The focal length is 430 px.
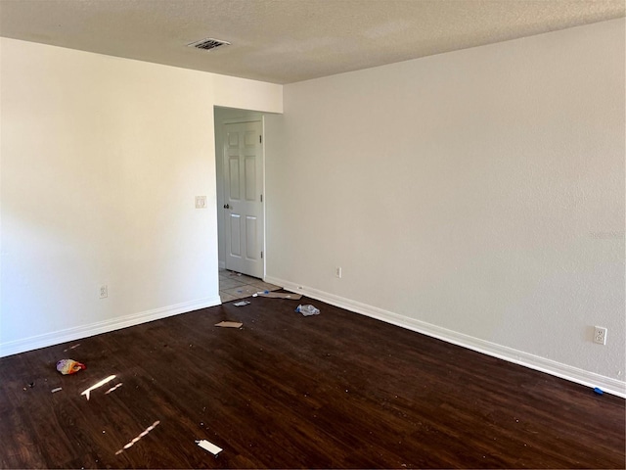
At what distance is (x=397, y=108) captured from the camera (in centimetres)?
390

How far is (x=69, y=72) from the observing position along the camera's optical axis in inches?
136

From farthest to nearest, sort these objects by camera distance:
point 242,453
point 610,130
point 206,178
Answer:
point 206,178 > point 610,130 > point 242,453

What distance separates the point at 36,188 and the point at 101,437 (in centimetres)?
206

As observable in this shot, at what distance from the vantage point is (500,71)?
3.22 meters

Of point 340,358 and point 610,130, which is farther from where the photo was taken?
point 340,358

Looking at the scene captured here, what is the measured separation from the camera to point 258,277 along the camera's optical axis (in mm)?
5715

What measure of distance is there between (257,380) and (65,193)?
221 cm

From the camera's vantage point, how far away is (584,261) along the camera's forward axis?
2930mm

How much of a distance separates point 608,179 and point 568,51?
90 centimetres

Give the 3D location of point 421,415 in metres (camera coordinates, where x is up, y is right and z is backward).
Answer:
(-1.10, 0.66, -2.61)

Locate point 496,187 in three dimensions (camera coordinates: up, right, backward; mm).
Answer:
(367, 1419, -3318)

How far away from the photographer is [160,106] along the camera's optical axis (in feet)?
13.2

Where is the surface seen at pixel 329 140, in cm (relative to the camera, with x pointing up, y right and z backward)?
(100, 17, -456)

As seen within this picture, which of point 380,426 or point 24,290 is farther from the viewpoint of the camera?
point 24,290

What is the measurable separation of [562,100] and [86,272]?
3.97 metres

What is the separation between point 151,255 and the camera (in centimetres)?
412

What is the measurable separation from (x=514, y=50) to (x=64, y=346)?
4.23 meters

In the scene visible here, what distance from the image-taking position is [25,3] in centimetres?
244

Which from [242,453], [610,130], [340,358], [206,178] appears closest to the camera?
[242,453]

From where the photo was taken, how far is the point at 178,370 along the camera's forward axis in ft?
10.4

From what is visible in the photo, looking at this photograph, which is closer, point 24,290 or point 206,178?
point 24,290

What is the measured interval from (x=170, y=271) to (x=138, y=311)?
1.58 feet
